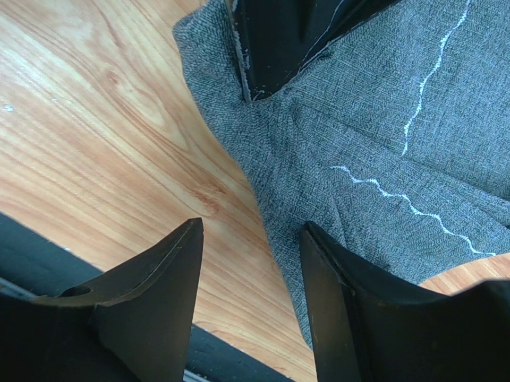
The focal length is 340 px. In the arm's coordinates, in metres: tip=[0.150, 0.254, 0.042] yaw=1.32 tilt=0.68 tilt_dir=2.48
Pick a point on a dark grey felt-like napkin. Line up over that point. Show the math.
Dark grey felt-like napkin: pixel (363, 152)
Spot straight below the gripper: (234, 209)
Gap right in the picture ≈ 0.067 m
Gap up in the picture ≈ 0.028 m
Picture right, in the arm's axes = (cos(yaw), sin(yaw)) = (cos(1.32), sin(1.32)) = (0.248, 0.969)
Picture up, in the arm's axes = (-sin(yaw), cos(yaw)) = (-0.969, 0.248)
Move = gap right * picture right + gap up * picture up = 0.067 * (0.248, 0.969) + 0.028 * (-0.969, 0.248) = (-0.011, 0.072) m
Target = tip + move = (0.150, 0.254) + (-0.011, 0.072) = (0.139, 0.326) m
Distance to move = sqrt((-0.011)^2 + 0.072^2) = 0.073 m
Lined up already (within 0.02 m)? 0.073 >= 0.02, so no
